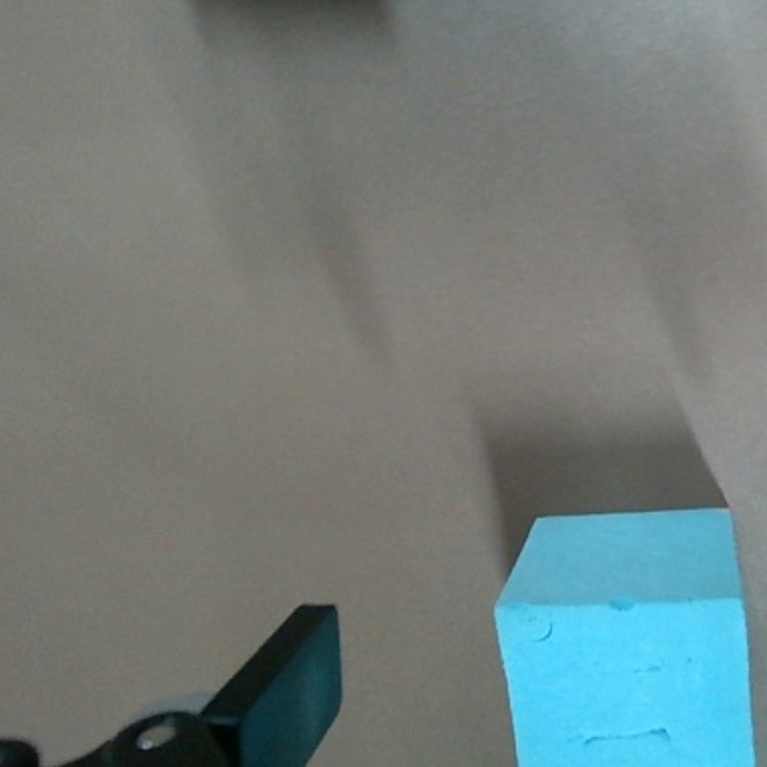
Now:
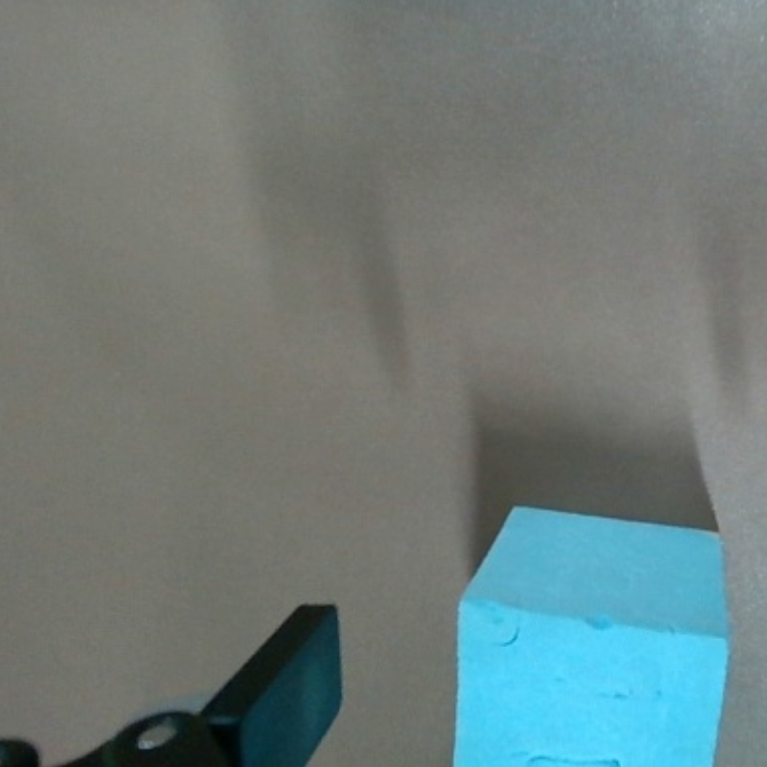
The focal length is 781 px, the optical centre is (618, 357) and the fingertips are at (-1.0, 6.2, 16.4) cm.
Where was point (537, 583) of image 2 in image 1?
[562, 580]
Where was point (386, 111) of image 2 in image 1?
[354, 180]
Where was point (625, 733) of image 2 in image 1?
[666, 702]
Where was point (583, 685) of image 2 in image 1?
[619, 664]
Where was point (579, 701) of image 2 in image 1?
[618, 680]
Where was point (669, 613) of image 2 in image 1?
[687, 585]
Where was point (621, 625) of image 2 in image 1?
[643, 603]
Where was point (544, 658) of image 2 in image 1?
[579, 646]
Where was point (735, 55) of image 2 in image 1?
[656, 69]
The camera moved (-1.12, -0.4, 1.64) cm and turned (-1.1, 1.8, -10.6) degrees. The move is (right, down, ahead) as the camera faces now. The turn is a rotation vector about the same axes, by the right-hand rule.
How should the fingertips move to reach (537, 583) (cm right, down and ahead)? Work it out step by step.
In image 1: (562, 580)
Lens distortion: small
With the camera's turn undone = (562, 580) rotated by (1.1, -1.8, 10.6) degrees = (499, 548)
Shift in x = 499 − 537 = -38 px
Pixels from centre = 499 − 618 = -119 px
Depth = (focal length × move right − pixels from centre × move ahead) ÷ shift = (781 × (-1.12) − (-119) × 1.64) ÷ (-38) = (-874.72 − (-195.16)) ÷ (-38) = -679.56 ÷ (-38) = 17.9 cm
Right of the camera = (x − centre x) × depth ÷ focal length = (537 − 618) × 17.9 ÷ 781 = -1.9 cm
Down from the camera = (y − centre y) × depth ÷ focal length = (583 − 357) × 17.9 ÷ 781 = 5.2 cm
From the fingertips = (right, down, depth) − fingertips = (-1.9, 5.2, 17.9) − (-1.0, 6.2, 16.4) = (-0.9, -1.0, 1.5) cm
If I closed now, would that point be between the fingertips? no
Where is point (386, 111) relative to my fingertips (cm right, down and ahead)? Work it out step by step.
In image 1: (354, 180)
Lens distortion: small
With the camera's turn undone = (354, 180) rotated by (1.1, -1.8, 10.6) degrees = (364, 114)
Shift in x = 364 − 386 = -22 px
Pixels from centre = 364 − 618 = -254 px
Depth = (focal length × move right − pixels from centre × move ahead) ÷ shift = (781 × (-1.12) − (-254) × 1.64) ÷ (-22) = (-874.72 − (-416.56)) ÷ (-22) = -458.16 ÷ (-22) = 20.8 cm
Right of the camera = (x − centre x) × depth ÷ focal length = (386 − 618) × 20.8 ÷ 781 = -6.2 cm
Down from the camera = (y − centre y) × depth ÷ focal length = (111 − 357) × 20.8 ÷ 781 = -6.6 cm
From the fingertips = (right, down, depth) − fingertips = (-6.2, -6.6, 20.8) − (-1.0, 6.2, 16.4) = (-5.2, -12.8, 4.4) cm
If I closed now, would that point be between the fingertips? no
